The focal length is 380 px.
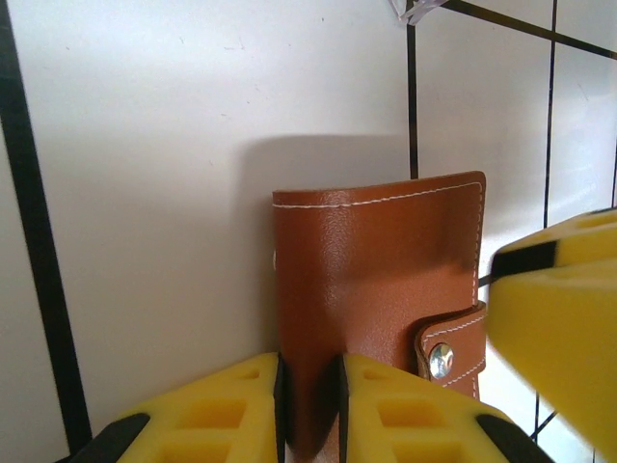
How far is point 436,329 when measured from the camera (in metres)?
0.104

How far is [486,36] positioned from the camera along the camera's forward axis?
0.450ft

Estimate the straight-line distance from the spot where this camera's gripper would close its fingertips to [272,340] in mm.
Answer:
13

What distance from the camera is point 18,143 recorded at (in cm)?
6.1

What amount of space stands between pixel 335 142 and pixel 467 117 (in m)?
0.063

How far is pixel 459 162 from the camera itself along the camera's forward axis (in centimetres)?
13.5

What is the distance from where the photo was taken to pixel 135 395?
7.7 centimetres

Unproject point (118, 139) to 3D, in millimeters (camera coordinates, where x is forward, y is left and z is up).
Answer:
(70, 35, 17)

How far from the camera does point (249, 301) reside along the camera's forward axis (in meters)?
0.090

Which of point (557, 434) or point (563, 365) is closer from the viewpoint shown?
point (563, 365)

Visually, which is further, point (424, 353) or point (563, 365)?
point (424, 353)

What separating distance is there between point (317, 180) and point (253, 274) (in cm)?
2.9

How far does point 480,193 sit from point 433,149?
0.023 metres

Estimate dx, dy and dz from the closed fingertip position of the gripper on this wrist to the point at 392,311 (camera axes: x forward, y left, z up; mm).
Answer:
(2, -20, 15)

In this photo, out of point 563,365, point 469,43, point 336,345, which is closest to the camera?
point 563,365

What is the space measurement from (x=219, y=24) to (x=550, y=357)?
3.61 inches

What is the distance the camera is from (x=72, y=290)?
68mm

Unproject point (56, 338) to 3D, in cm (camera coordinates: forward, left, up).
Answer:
(6.7, 4.5, -1.9)

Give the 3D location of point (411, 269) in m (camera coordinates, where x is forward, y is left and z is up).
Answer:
(0.098, -0.027, -0.009)

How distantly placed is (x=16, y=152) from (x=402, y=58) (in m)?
0.099

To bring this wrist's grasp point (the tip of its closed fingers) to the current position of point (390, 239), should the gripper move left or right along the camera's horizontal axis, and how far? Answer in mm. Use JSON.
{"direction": "right", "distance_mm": 19}

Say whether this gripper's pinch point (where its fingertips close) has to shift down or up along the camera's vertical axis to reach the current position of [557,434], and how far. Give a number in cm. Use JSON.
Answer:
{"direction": "down", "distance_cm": 8.5}

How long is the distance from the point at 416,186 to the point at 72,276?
3.01 inches

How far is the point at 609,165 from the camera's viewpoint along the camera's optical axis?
23.1cm

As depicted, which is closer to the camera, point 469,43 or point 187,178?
point 187,178

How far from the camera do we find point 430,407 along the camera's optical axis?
69mm

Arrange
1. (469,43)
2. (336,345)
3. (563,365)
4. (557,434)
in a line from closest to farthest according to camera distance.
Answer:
(563,365) < (336,345) < (469,43) < (557,434)
